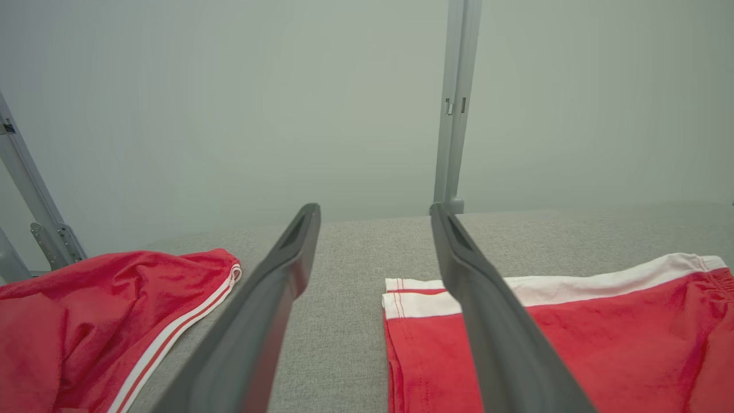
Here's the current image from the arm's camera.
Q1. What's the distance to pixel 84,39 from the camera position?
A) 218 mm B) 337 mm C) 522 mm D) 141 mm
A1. C

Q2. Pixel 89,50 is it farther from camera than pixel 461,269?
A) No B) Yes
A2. B

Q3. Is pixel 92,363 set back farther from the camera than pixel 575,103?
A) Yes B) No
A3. B

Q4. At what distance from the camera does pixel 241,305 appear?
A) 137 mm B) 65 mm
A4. B

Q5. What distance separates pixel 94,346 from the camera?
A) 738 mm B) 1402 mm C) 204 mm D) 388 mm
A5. C

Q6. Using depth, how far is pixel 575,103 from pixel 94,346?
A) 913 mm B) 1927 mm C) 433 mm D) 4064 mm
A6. A

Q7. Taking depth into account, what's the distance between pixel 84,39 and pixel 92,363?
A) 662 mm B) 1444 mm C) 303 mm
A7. A

